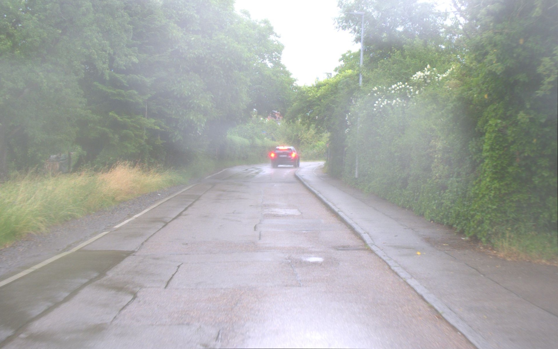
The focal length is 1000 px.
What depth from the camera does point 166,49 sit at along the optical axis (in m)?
41.6

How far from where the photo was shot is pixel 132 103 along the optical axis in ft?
127

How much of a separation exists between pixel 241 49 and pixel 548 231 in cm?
2713

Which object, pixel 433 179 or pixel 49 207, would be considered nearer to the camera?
pixel 49 207

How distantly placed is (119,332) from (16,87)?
60.6ft

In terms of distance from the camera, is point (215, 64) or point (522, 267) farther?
point (215, 64)

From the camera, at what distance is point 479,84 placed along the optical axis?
17.4 meters

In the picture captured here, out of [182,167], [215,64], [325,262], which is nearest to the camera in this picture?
[325,262]

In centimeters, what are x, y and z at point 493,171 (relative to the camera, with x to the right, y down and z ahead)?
(338, 1, 1560)

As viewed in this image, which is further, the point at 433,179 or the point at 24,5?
the point at 24,5

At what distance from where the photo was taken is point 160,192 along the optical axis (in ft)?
106

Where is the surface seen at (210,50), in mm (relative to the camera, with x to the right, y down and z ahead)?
(-2737, -4905, 40826)

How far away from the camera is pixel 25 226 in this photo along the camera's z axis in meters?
17.5

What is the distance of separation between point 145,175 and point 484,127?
18295 mm

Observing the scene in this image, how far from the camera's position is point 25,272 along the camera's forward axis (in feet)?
41.5

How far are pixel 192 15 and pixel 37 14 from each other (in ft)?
33.8

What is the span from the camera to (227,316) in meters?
9.33

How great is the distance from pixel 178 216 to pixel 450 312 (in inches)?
544

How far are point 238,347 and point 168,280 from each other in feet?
13.9

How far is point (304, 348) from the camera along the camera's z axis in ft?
25.6

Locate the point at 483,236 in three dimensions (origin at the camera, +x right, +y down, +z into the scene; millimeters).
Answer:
(3329, 1055, 16045)

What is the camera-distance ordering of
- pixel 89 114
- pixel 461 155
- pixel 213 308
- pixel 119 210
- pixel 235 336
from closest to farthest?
pixel 235 336
pixel 213 308
pixel 461 155
pixel 119 210
pixel 89 114

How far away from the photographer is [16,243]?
16683 millimetres
